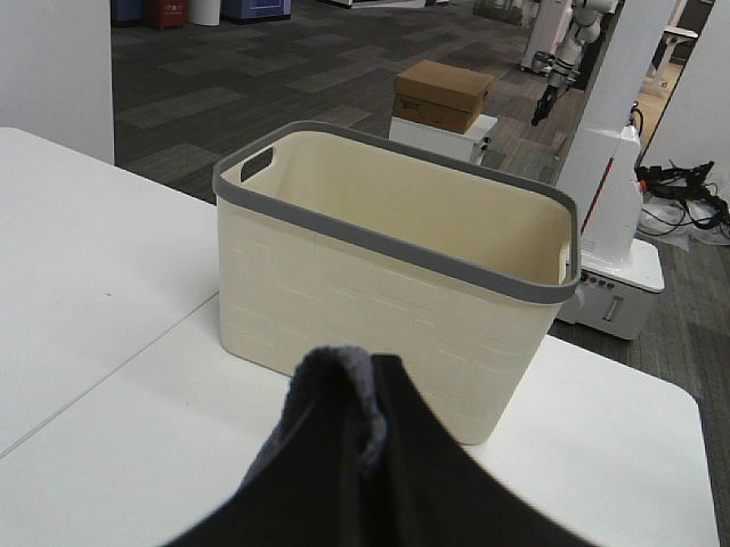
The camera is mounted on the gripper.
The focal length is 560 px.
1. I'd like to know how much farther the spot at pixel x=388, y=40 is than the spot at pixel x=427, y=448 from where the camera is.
5.83 m
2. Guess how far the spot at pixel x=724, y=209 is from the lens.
3.00 m
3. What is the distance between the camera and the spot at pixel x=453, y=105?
1.95 m
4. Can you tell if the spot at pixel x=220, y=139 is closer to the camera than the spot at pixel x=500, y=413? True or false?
False
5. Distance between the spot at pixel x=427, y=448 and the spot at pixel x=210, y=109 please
3.50 m
